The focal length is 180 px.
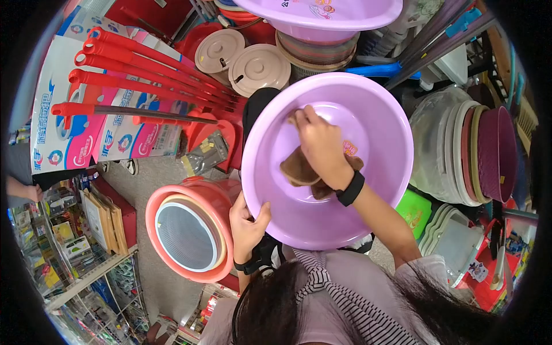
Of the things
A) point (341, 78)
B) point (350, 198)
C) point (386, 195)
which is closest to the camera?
point (341, 78)

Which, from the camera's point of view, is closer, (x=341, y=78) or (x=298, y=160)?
(x=341, y=78)

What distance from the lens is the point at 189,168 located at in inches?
32.80

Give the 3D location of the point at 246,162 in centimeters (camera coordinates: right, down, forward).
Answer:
(-4.0, -1.1, 25.4)

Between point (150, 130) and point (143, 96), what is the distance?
16.8 cm

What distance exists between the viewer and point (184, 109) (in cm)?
79.5

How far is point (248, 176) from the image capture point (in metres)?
0.263

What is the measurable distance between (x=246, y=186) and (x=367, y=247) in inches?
14.19

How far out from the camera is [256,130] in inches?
9.46

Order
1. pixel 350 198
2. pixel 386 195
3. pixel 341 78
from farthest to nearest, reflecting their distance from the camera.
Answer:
1. pixel 386 195
2. pixel 350 198
3. pixel 341 78

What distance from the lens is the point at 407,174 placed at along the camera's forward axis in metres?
0.279

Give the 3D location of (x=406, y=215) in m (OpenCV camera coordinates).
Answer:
(0.524, 0.178, 0.537)

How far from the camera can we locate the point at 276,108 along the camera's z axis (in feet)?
0.762

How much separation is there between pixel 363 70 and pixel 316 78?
33.3 cm

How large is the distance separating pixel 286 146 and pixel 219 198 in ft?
0.995

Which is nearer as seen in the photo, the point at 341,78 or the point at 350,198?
the point at 341,78

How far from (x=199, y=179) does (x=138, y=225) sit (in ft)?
3.025

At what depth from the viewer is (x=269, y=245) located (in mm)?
331

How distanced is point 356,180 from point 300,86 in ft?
0.562

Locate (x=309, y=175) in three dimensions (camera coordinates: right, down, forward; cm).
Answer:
(7.2, 1.0, 35.4)

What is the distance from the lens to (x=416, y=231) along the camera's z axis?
530 mm

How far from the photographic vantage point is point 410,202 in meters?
0.527
